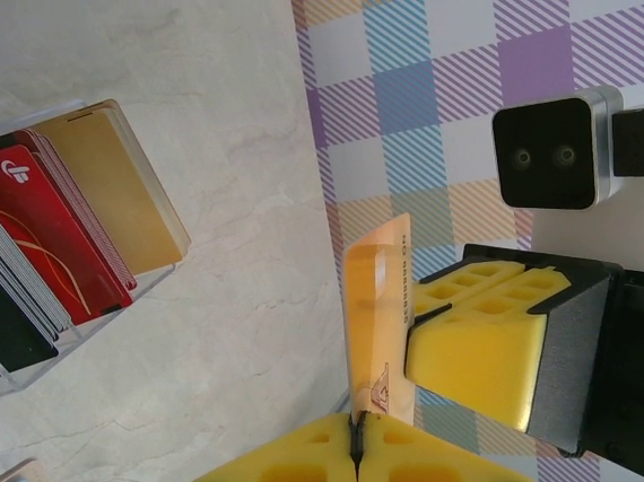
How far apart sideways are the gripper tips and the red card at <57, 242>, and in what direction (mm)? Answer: My estimate is 144 millimeters left.
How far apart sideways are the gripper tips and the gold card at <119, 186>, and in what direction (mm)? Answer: My estimate is 124 millimeters left.
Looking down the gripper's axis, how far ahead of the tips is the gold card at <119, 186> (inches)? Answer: Close to 6 inches.
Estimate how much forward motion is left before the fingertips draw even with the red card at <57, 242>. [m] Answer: Looks like 0.13 meters.
